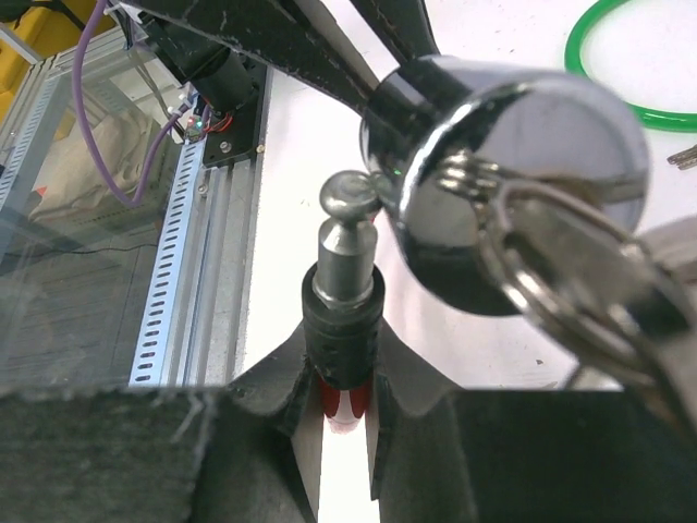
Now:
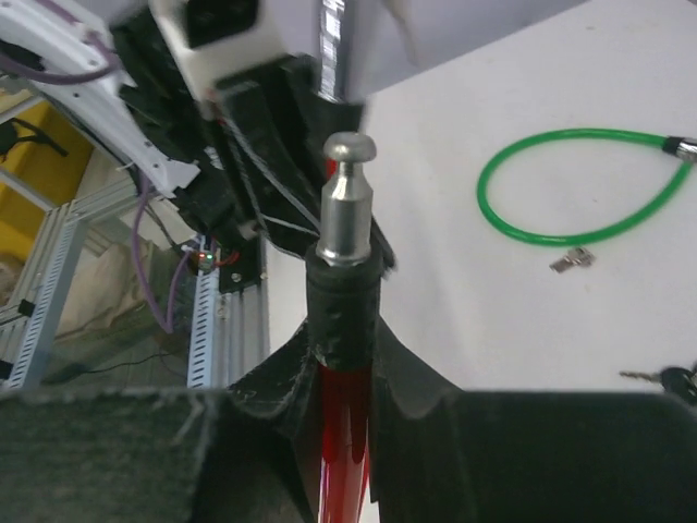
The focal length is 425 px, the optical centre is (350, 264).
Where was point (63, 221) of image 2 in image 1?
[46, 76]
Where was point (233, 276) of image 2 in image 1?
[222, 145]
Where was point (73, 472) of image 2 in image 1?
on the gripper
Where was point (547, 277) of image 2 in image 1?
[662, 173]
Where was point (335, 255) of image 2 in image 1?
moved
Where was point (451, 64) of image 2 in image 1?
out of view
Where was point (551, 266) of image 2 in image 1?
[670, 159]
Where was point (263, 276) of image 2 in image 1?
[259, 149]
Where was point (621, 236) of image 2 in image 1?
out of view
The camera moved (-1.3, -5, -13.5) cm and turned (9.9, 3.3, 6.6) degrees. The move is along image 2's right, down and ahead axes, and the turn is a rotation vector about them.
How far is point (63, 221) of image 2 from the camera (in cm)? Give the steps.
In image 1: (46, 76)
Lens distortion: small
With the camera's turn undone = (46, 76) rotated by (-9.9, -3.3, -6.6) degrees = (9, 188)
Disparity in x = 9 − 63 = -54 px
Pixels from centre = 9 − 350 = -341 px
Depth = (focal length × move right − pixels from centre × move ahead) ÷ disparity = (425 × (-1.3) − (-341) × (-13.5)) ÷ (-54) = (-552.5 − 4603.5) ÷ (-54) = -5156 ÷ (-54) = 95.5 cm
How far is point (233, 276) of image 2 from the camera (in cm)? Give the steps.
In image 1: (222, 145)
Lens distortion: small
With the camera's turn undone = (222, 145) rotated by (-9.9, -3.3, -6.6) degrees = (190, 236)
Disparity in x = 190 − 233 = -43 px
Pixels from centre = 190 − 350 = -160 px
Depth = (focal length × move right − pixels from centre × move ahead) ÷ disparity = (425 × (-1.3) − (-160) × (-13.5)) ÷ (-43) = (-552.5 − 2160) ÷ (-43) = -2712.5 ÷ (-43) = 63.1 cm
